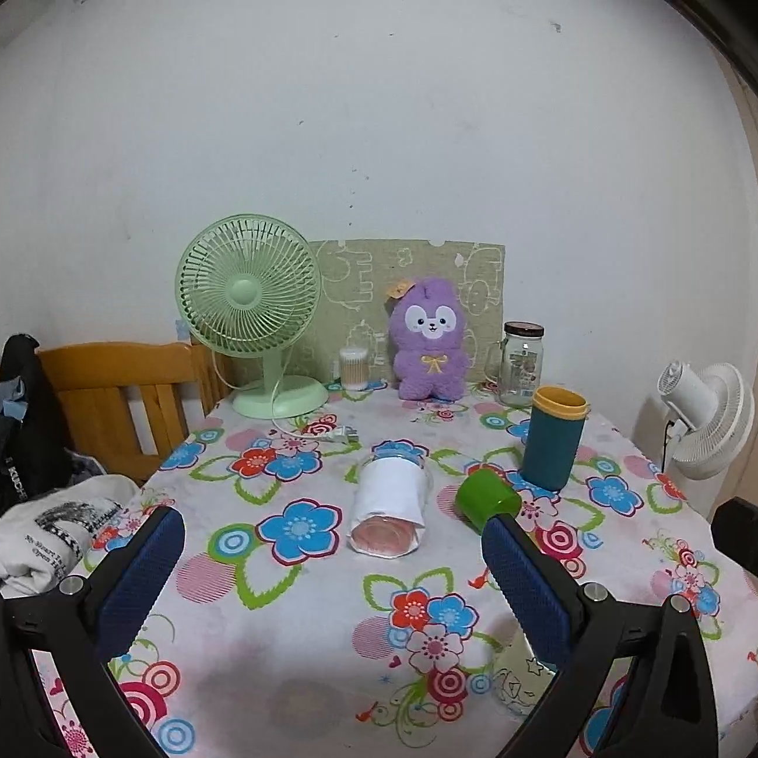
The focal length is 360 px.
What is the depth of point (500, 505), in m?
0.284
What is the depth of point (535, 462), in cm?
35.7
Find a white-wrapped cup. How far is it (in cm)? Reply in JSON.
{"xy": [386, 527], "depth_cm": 27.9}
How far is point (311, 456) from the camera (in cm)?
46.9
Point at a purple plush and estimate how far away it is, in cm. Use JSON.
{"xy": [425, 325], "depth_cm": 59.2}
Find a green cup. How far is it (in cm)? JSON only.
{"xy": [558, 411], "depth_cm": 31.7}
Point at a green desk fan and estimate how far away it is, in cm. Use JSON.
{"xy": [247, 283], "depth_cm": 46.0}
